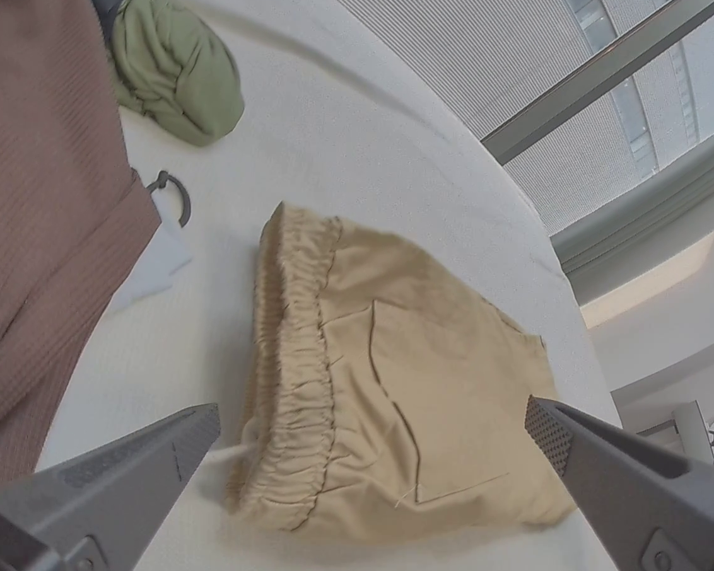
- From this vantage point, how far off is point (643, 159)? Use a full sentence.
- The depth of point (643, 159) is 1286 mm.
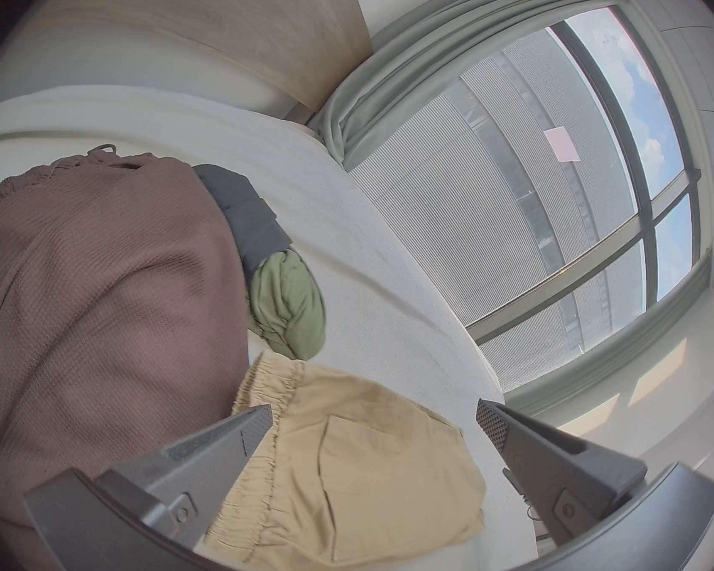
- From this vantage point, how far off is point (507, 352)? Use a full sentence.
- The depth of point (507, 352) is 1318 mm.
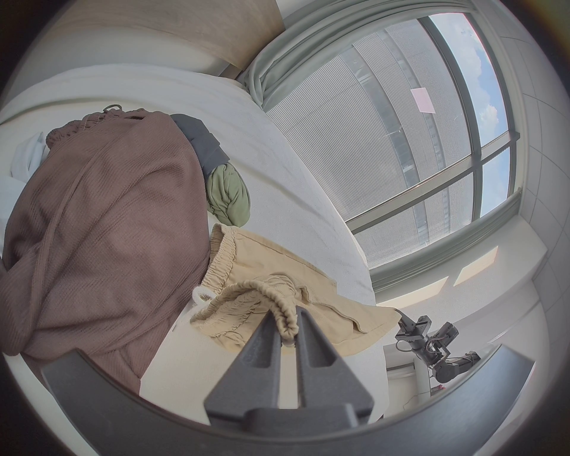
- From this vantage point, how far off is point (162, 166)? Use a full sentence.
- The depth of point (162, 166) is 145 mm.
